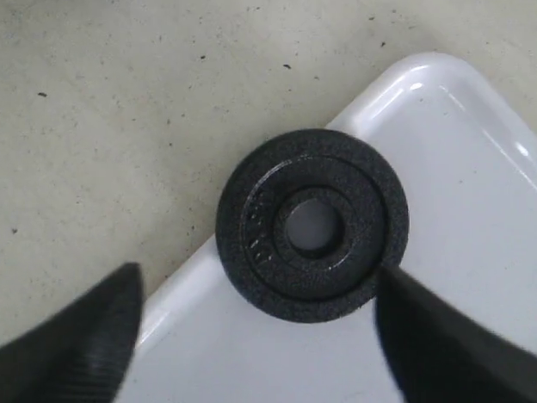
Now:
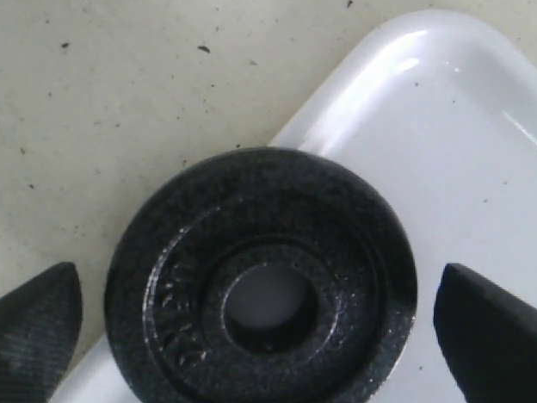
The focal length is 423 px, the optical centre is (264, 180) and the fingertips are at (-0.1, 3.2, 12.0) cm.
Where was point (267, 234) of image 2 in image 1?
[317, 182]
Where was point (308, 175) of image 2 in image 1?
[347, 146]
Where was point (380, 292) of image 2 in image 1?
[385, 228]
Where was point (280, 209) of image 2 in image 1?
[327, 167]
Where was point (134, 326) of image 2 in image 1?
[234, 228]
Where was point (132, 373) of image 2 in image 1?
[229, 257]
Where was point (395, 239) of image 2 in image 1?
[396, 192]
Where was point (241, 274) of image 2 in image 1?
[300, 203]
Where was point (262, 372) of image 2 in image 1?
[305, 270]
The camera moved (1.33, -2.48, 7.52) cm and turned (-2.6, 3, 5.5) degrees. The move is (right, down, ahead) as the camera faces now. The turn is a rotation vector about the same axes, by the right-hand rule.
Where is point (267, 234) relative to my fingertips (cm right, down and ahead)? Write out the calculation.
Same point in image 1: (317, 182)
Lens distortion: small
With the camera's turn undone = (317, 182) rotated by (2.6, -3, -5.5) degrees = (294, 159)
Parallax in y = 159 − 234 = -75 px
Pixels from centre = 159 − 180 = -21 px
Depth = (focal length × move down − pixels from centre × move ahead) / parallax = (423 × (-2.48) − (-21) × 7.52) / (-75) = (-1049.04 − (-157.92)) / (-75) = -891.12 / (-75) = 11.9 cm
Right of the camera = (x − centre x) × depth / focal length = (267 − 264) × 11.9 / 423 = 0.1 cm
Down from the camera = (y − centre y) × depth / focal length = (234 − 180) × 11.9 / 423 = 1.5 cm
Offset = (right, down, depth) − fingertips = (0.1, 1.5, 11.9) − (-0.1, 3.2, 12.0) = (0.2, -1.7, -0.1) cm
If I closed now, would that point be between the fingertips? maybe
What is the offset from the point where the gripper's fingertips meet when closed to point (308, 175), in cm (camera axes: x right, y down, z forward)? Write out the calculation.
Same point in image 1: (347, 146)
Lens distortion: small
With the camera's turn undone = (347, 146) rotated by (2.6, -3, -5.5) degrees = (320, 120)
Parallax in y = 120 − 175 = -55 px
Pixels from centre = 120 − 180 = -60 px
Depth = (focal length × move down − pixels from centre × move ahead) / parallax = (423 × (-2.48) − (-60) × 7.52) / (-55) = (-1049.04 − (-451.2)) / (-55) = -597.84 / (-55) = 10.9 cm
Right of the camera = (x − centre x) × depth / focal length = (308 − 264) × 10.9 / 423 = 1.1 cm
Down from the camera = (y − centre y) × depth / focal length = (175 − 180) × 10.9 / 423 = -0.1 cm
Offset = (right, down, depth) − fingertips = (1.1, -0.1, 10.9) − (-0.1, 3.2, 12.0) = (1.2, -3.3, -1.1) cm
If I closed now, would that point be between the fingertips? no
